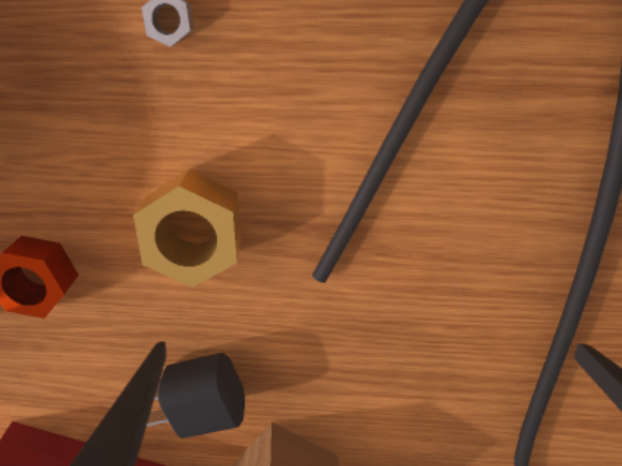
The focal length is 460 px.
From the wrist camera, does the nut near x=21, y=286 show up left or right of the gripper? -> Left.
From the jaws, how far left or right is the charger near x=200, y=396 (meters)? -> Left: 0.047 meters.
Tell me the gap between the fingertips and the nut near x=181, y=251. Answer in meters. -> Around 0.078 meters.
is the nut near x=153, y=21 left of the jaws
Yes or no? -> Yes.
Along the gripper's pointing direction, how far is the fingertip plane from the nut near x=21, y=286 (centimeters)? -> Around 6.2 centimeters.
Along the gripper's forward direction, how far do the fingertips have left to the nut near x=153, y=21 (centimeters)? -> Around 5.8 centimeters.
